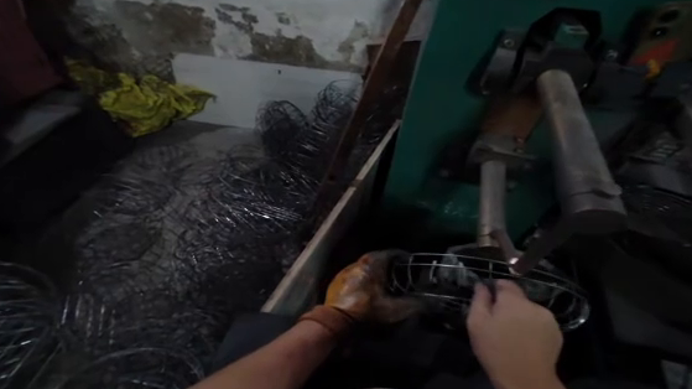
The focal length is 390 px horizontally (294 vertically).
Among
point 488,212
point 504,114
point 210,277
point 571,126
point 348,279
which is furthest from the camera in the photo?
point 210,277

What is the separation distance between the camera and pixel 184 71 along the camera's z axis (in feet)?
4.895

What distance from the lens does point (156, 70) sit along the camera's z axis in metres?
1.512

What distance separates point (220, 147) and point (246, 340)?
1155 mm

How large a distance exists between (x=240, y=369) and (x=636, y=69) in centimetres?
66.5

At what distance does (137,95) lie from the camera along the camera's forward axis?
4.723 ft

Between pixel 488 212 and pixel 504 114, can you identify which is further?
pixel 504 114

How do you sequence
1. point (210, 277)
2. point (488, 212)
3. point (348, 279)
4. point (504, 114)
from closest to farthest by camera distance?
point (348, 279) → point (488, 212) → point (504, 114) → point (210, 277)

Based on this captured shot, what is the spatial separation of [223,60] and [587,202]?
1.503 metres

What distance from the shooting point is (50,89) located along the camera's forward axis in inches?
47.62

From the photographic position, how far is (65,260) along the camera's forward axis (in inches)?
43.81

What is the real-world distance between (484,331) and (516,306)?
0.040 meters

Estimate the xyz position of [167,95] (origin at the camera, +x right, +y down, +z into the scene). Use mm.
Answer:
(-698, -518, 1450)

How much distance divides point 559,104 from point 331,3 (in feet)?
3.382

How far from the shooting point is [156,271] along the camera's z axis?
108.3 cm

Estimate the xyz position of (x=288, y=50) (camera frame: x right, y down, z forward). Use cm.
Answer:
(-20.9, -70.1, 134.2)

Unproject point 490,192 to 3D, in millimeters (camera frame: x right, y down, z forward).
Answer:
(223, -6, 611)

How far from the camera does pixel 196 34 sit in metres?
1.325

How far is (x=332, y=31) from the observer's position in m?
1.226

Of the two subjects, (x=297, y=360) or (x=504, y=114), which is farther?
(x=504, y=114)

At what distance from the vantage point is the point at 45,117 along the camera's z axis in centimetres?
110.3

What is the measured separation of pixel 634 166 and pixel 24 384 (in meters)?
0.995

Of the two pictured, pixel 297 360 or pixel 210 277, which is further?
pixel 210 277
